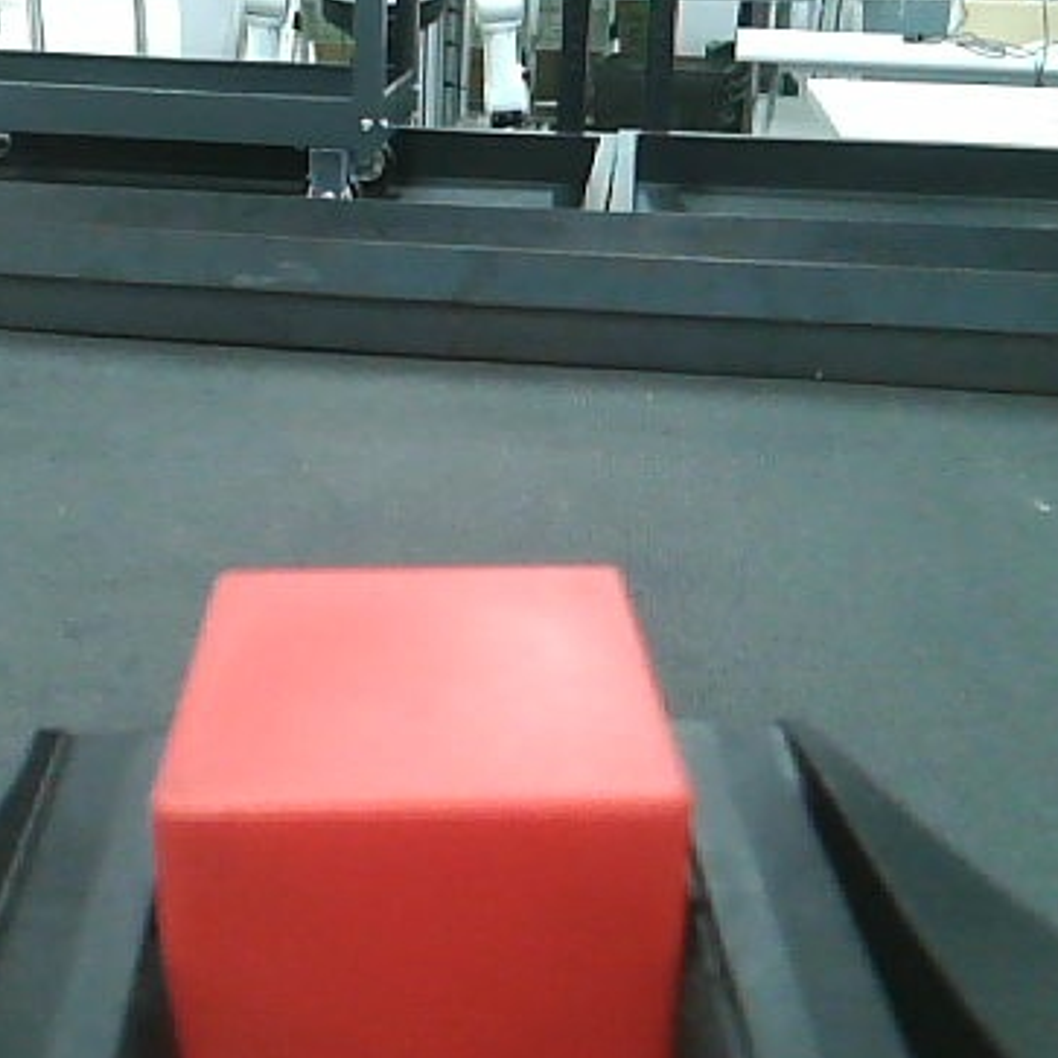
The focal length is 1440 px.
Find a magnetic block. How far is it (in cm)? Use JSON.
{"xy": [421, 800], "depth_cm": 8.8}
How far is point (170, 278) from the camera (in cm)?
97.7
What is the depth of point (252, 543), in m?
0.718
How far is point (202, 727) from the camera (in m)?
0.092
